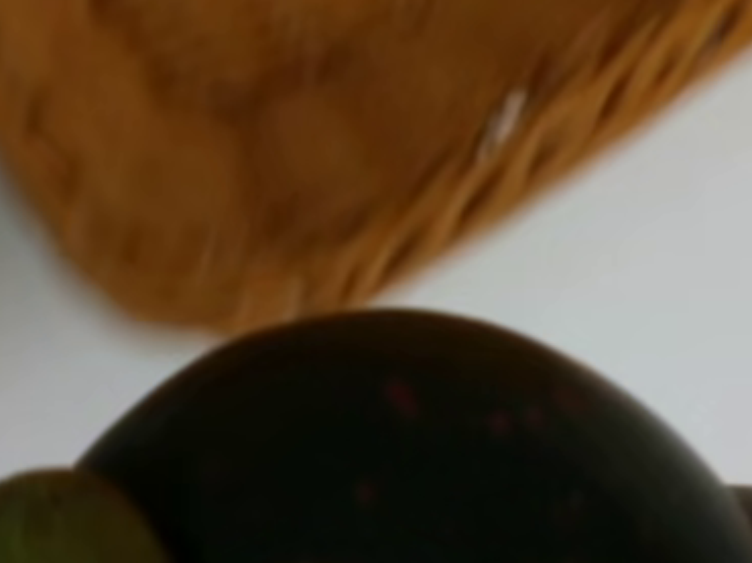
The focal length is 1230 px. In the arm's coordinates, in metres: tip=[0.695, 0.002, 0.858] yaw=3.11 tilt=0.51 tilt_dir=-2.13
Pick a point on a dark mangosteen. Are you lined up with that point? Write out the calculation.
Dark mangosteen: at (466, 498)
Where the gripper would land: (375, 530)
Error right in the image ≈ -0.006 m (as if seen from straight overhead; perspective puts the point's pixel right of the landing spot)
Error up in the image ≈ 0.011 m
Image right, in the arm's axes = (cos(yaw), sin(yaw)) = (cos(3.11), sin(3.11)) = (-1.000, 0.032)
Image up, in the arm's axes = (-sin(yaw), cos(yaw)) = (-0.032, -1.000)
Move = error right × image right + error up × image up = -0.006 × (-1.000, 0.032) + 0.011 × (-0.032, -1.000) = (0.006, -0.011) m
Target = tip + move = (0.695, 0.002) + (0.006, -0.011) = (0.701, -0.009) m
Distance to move = √(0.006² + (-0.011)²) = 0.013 m
Lined up (within 0.02 m)? 0.013 < 0.02, so yes
